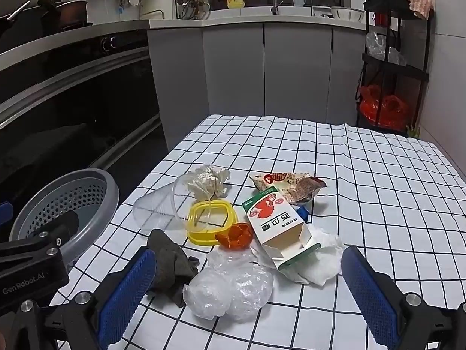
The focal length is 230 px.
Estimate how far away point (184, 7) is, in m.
1.19
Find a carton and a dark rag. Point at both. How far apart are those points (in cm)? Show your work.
Carton: at (283, 235), depth ≈ 22.9 cm
Dark rag: at (175, 270), depth ≈ 21.3 cm
Gap across the image ≈ 11.4 cm
Depth gap = 22.9 - 21.3 = 1.6 cm
Straight-line distance = √(gap across the image² + depth gap²) = √(11.4² + 1.6²) = 11.5 cm
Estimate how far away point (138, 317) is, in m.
0.20
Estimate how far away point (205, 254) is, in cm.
27.4
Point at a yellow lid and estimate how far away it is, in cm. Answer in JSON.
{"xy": [204, 236], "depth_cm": 28.2}
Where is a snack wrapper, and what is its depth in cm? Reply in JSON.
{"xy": [298, 189], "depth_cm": 31.0}
